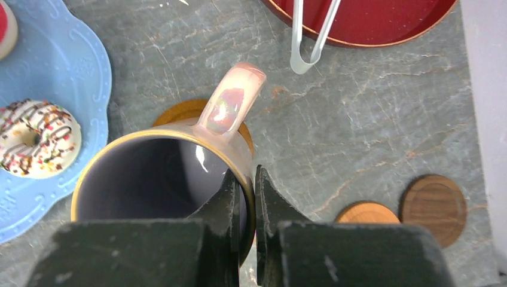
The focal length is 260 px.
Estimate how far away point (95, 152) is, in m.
0.239
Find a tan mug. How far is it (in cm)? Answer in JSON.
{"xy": [152, 176], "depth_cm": 16.8}
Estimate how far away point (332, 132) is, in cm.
29.7
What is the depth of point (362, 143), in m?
0.302
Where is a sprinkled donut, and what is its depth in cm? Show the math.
Location: (39, 128)
Opposite edges: (40, 101), (40, 178)
Span in the image = 178 - 101 = 77 px
Physical span: about 6.7 cm
Depth = focal length * physical span / span in the image = 260 * 6.7 / 77 = 22.6 cm
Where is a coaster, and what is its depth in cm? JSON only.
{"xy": [433, 203], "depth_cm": 30.8}
